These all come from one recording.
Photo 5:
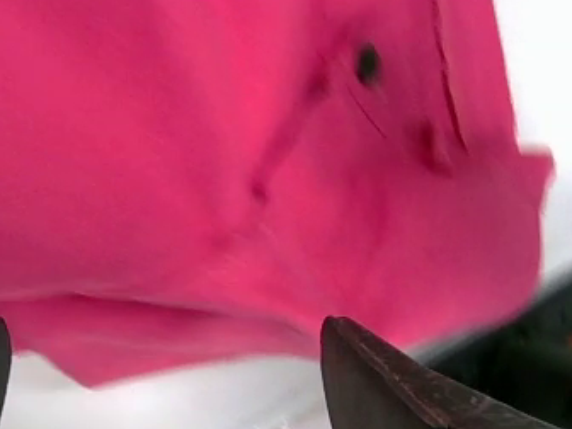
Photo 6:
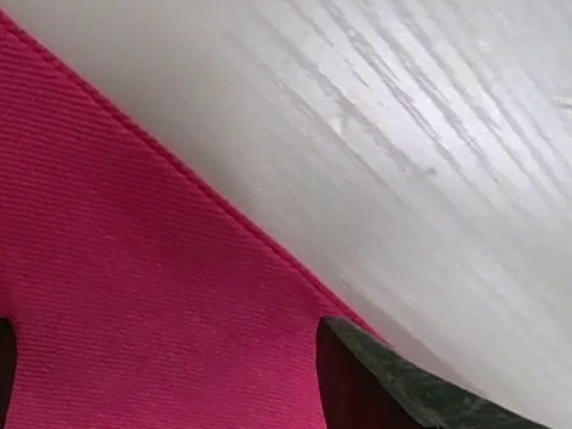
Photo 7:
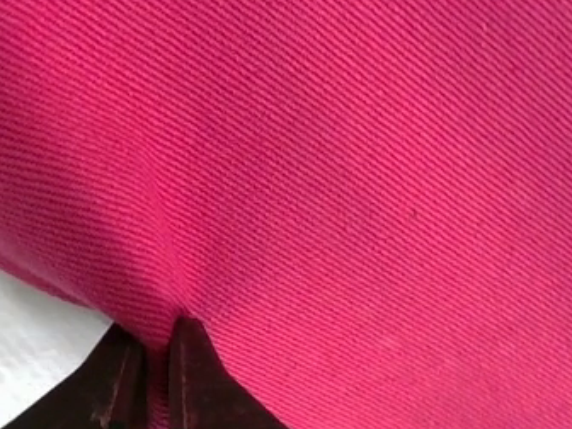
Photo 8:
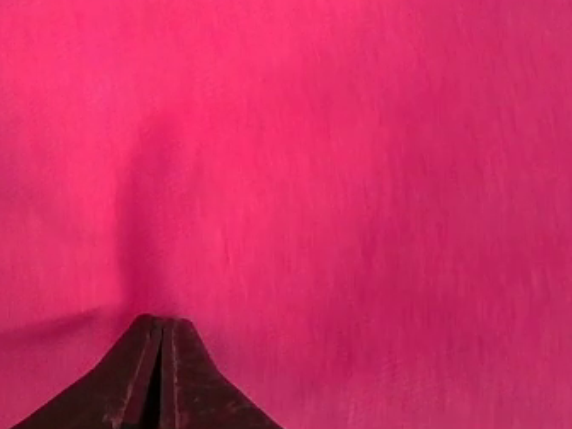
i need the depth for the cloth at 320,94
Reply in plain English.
From the viewpoint of this photo, the cloth at 320,94 is 146 mm away.
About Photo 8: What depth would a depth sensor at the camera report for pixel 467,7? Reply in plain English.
The range from the camera to pixel 467,7 is 151 mm.
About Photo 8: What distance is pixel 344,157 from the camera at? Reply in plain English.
Pixel 344,157 lies at roughly 148 mm from the camera.
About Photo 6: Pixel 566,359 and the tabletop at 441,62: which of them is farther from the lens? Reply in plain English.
Of the two, pixel 566,359 and the tabletop at 441,62, the farther is pixel 566,359.
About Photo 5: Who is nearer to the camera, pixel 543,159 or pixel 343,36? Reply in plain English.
Out of pixel 543,159 and pixel 343,36, closest to the camera is pixel 343,36.
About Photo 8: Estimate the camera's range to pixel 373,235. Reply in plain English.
The range from the camera to pixel 373,235 is 149 mm.
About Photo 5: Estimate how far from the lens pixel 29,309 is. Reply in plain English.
From where the picture was taken, pixel 29,309 is about 226 mm away.
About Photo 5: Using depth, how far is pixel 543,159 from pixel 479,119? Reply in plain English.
The straight-line distance between pixel 543,159 and pixel 479,119 is 60 mm.
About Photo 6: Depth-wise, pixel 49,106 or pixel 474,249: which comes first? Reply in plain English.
Of pixel 49,106 and pixel 474,249, the shallower in depth is pixel 49,106.
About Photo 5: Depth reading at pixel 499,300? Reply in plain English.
The depth of pixel 499,300 is 365 mm.
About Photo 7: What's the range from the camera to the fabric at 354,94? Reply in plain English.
The fabric at 354,94 is at a depth of 147 mm.
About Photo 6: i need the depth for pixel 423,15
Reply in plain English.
The estimated depth of pixel 423,15 from the camera is 148 mm.
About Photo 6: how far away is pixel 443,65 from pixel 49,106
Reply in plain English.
A string stretched from pixel 49,106 to pixel 443,65 would measure 85 mm.
